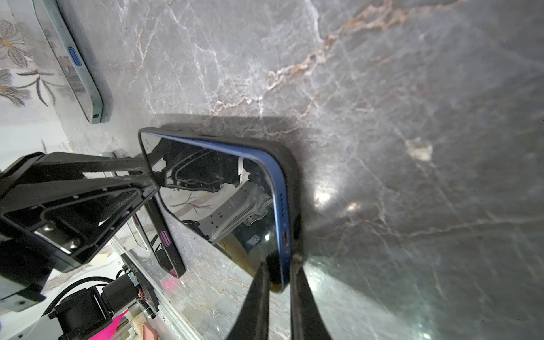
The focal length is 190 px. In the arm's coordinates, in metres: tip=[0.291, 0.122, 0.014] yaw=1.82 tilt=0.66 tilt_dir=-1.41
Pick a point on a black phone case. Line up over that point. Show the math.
Black phone case: pixel (295, 177)
Going straight down, the gripper lands at: (277, 272)
Gap right in the image ≈ 0.001 m
Gap up in the image ≈ 0.044 m
Image right, in the arm's axes = (cos(yaw), sin(yaw)) = (cos(1.82), sin(1.82)) = (-0.247, 0.969)
Image up, in the arm's axes = (-sin(yaw), cos(yaw)) = (-0.969, -0.247)
Move = gap right * image right + gap up * image up = 0.001 * (-0.247, 0.969) + 0.044 * (-0.969, -0.247) = (-0.043, -0.010) m
New position = tip + move = (0.291, 0.122) + (-0.043, -0.010) = (0.248, 0.112) m
Length of the move = sqrt((-0.043)^2 + (-0.010)^2) = 0.044 m
Already lined up (within 0.02 m)? 0.044 >= 0.02, so no
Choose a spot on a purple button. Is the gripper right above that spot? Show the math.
Purple button: pixel (166, 238)
Going straight down, the gripper lands at: (277, 272)
Gap right in the image ≈ -0.169 m
Gap up in the image ≈ -0.082 m, ignoring height (the point only appears above the landing spot because of the viewpoint)
Image right, in the arm's axes = (cos(yaw), sin(yaw)) = (cos(1.82), sin(1.82)) = (-0.247, 0.969)
Image up, in the arm's axes = (-sin(yaw), cos(yaw)) = (-0.969, -0.247)
Move = gap right * image right + gap up * image up = -0.169 * (-0.247, 0.969) + (-0.082) * (-0.969, -0.247) = (0.121, -0.144) m
New position = tip + move = (0.291, 0.122) + (0.121, -0.144) = (0.412, -0.022) m
Length of the move = sqrt(0.121^2 + (-0.144)^2) = 0.188 m
Lined up (within 0.02 m)? 0.188 >= 0.02, so no
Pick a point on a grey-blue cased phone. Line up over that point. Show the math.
Grey-blue cased phone: pixel (74, 64)
Going straight down, the gripper lands at: (277, 272)
Gap right in the image ≈ -0.290 m
Gap up in the image ≈ 0.092 m
Image right, in the arm's axes = (cos(yaw), sin(yaw)) = (cos(1.82), sin(1.82)) = (-0.247, 0.969)
Image up, in the arm's axes = (-sin(yaw), cos(yaw)) = (-0.969, -0.247)
Move = gap right * image right + gap up * image up = -0.290 * (-0.247, 0.969) + 0.092 * (-0.969, -0.247) = (-0.018, -0.304) m
New position = tip + move = (0.291, 0.122) + (-0.018, -0.304) = (0.273, -0.182) m
Length of the move = sqrt((-0.018)^2 + (-0.304)^2) = 0.305 m
Already lined up (within 0.02 m)? 0.305 >= 0.02, so no
